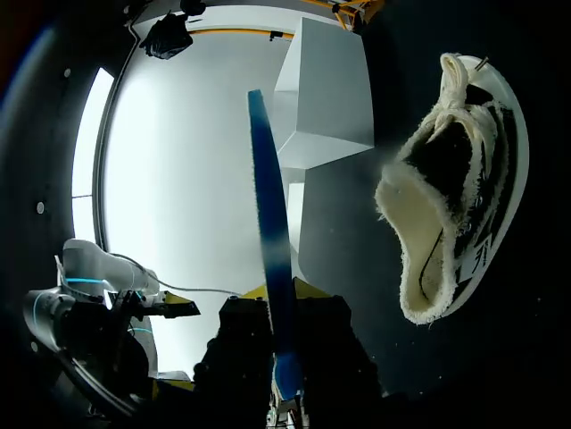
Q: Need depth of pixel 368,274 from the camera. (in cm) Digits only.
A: 29.2
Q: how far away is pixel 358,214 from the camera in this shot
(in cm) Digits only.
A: 33.8
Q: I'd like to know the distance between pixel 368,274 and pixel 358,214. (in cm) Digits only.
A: 11.2
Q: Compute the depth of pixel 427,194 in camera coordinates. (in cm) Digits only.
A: 7.7
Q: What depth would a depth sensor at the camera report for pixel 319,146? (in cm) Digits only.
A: 32.9
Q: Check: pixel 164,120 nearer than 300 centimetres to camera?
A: Yes.
